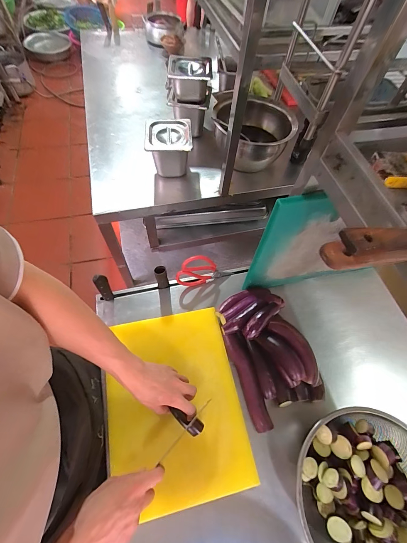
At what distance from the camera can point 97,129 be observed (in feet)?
3.638

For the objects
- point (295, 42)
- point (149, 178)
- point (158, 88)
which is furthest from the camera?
point (158, 88)

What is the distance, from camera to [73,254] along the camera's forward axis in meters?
1.749

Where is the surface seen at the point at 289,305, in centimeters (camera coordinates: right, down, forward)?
(25.4, 10.1, 75.3)

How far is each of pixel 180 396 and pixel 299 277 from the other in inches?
19.96

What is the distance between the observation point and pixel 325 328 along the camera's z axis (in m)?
0.723

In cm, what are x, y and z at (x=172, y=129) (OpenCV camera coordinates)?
(-11.1, -50.4, 90.3)

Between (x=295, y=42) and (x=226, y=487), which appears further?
(x=226, y=487)

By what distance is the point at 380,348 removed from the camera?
0.695 meters

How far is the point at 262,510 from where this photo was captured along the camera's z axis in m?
0.530

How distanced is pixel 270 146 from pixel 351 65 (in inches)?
23.47

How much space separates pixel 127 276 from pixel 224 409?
0.849 m

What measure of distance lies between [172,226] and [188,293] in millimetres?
522

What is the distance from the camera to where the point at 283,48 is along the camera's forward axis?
61.9cm

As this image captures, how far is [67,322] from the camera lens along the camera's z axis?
39.9 centimetres

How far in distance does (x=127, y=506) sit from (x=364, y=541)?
0.466 meters

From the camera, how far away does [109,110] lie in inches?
45.30

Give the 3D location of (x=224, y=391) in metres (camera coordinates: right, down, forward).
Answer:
(0.050, 0.291, 0.618)

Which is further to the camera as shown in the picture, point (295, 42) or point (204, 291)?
point (204, 291)

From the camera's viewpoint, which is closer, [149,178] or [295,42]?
[295,42]

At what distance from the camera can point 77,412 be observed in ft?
1.373

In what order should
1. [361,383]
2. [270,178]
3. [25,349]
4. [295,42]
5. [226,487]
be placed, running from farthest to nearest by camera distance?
[270,178], [361,383], [226,487], [295,42], [25,349]

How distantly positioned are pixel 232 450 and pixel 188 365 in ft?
0.667
